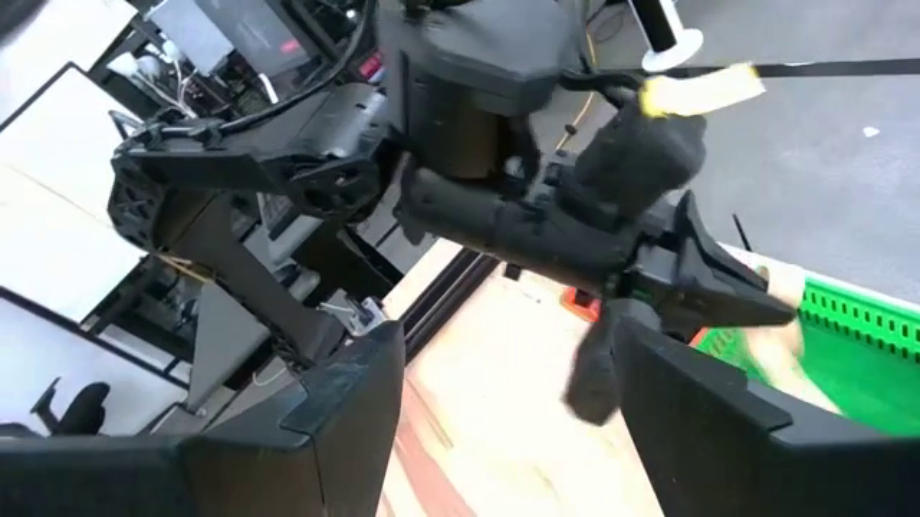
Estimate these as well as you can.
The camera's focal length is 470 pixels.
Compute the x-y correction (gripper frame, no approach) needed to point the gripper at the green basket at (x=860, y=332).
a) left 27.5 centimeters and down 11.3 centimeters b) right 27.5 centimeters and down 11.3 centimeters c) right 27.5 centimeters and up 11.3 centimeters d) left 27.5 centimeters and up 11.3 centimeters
b)
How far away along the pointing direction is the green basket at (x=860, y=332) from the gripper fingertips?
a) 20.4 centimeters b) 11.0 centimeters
a)
